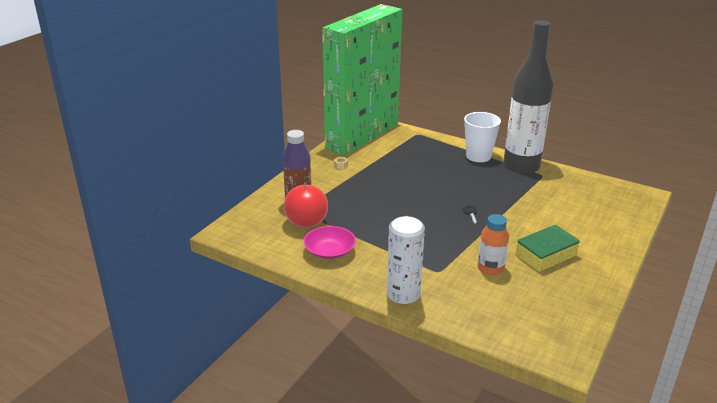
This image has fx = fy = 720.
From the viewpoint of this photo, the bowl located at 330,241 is one hundred twenty-five centimetres away.
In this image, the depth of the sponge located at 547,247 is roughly one hundred twenty centimetres.
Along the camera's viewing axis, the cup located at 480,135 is one hundred forty-six centimetres out.
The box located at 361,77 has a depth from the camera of one hundred forty-eight centimetres.
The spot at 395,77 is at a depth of one hundred fifty-eight centimetres.
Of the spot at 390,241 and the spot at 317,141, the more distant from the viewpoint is the spot at 317,141.
